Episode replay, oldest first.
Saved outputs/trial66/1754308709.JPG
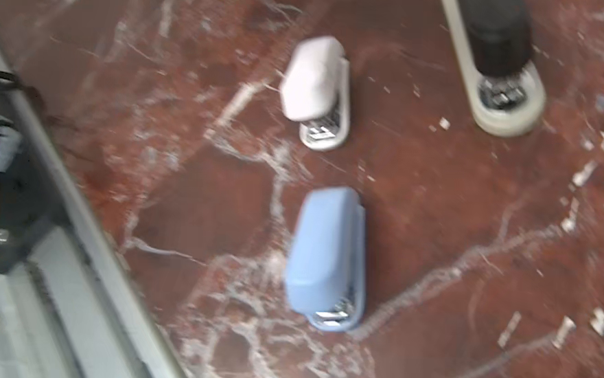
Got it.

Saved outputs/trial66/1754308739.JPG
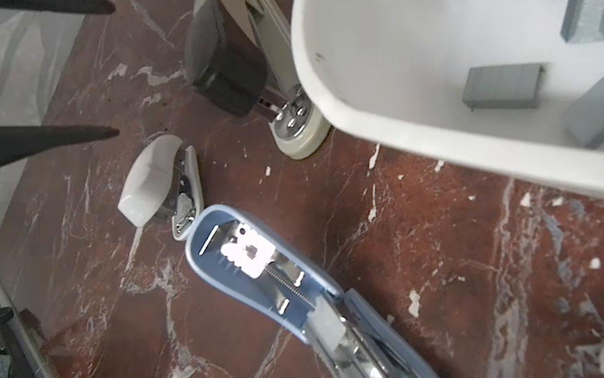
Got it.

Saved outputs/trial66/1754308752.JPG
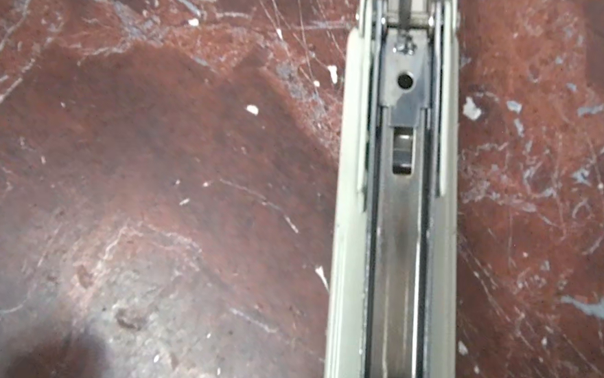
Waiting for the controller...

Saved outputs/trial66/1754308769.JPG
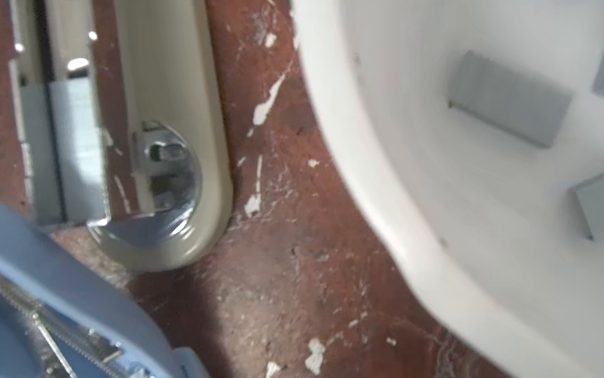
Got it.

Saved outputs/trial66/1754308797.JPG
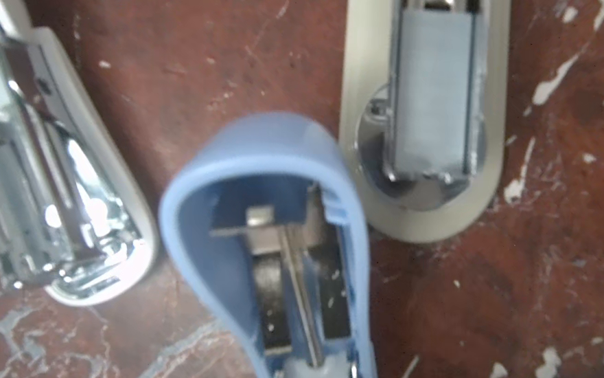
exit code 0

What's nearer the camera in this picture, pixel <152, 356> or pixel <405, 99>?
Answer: pixel <405, 99>
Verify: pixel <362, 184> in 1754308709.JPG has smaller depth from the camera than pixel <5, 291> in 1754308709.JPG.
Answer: yep
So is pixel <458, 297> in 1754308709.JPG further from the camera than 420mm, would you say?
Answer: nope
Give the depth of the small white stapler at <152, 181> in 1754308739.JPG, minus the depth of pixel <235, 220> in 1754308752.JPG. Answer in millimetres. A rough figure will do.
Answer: 138mm
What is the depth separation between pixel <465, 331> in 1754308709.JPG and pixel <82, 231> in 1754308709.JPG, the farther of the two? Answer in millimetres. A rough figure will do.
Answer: 136mm
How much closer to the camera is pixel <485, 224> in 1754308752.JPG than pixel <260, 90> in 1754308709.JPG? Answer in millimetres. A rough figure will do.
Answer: 188mm
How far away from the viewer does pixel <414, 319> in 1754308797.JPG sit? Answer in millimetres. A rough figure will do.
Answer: 109mm
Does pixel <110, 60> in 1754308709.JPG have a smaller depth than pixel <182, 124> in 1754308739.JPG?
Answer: nope
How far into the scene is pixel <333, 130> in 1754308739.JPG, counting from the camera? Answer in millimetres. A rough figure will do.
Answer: 223mm
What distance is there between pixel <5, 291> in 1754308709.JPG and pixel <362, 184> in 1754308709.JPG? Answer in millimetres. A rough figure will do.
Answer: 236mm
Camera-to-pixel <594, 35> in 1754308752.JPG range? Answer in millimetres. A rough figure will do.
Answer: 126mm
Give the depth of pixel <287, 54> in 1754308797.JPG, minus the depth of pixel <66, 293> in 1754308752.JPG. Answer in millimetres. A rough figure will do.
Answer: -36mm
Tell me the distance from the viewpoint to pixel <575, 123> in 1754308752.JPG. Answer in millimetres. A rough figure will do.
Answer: 125mm
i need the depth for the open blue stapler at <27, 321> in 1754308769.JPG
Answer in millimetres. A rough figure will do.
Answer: 111mm
